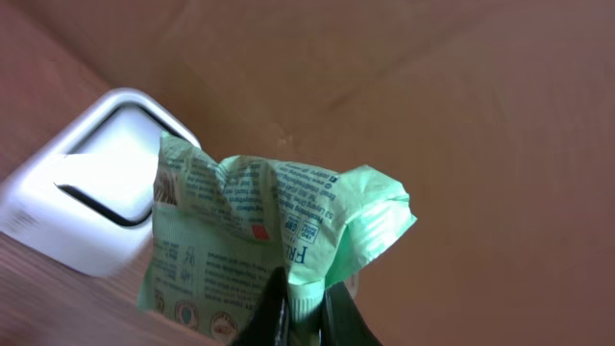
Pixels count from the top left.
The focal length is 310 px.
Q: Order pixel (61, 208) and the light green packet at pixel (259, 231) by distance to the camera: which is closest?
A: the light green packet at pixel (259, 231)
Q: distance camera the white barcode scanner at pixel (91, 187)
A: about 22.1 centimeters
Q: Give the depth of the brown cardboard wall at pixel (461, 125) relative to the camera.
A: about 26.6 centimeters
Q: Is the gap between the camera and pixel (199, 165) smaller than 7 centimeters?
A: no
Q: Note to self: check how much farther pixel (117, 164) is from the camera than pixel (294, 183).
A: about 13.6 centimeters
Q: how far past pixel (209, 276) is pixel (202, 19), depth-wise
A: about 15.5 centimeters
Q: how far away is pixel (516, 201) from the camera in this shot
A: about 29.9 centimeters
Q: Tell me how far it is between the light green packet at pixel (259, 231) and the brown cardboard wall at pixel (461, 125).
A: about 22.7 centimeters
